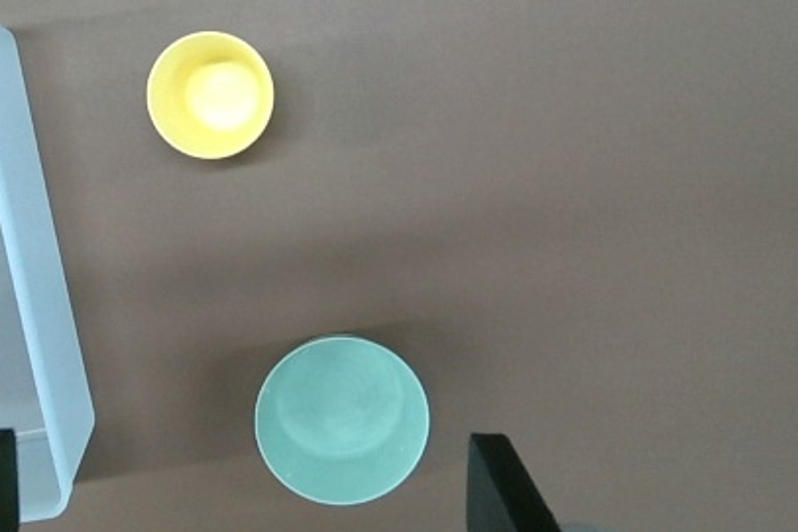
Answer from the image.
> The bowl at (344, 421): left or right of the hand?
right
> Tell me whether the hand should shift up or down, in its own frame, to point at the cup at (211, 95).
up
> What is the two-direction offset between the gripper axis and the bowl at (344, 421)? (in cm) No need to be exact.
right 5, then down 17
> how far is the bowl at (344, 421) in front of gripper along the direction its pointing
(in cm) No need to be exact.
38
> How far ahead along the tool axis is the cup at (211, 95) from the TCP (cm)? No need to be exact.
37
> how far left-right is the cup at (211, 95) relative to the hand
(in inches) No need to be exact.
left 2
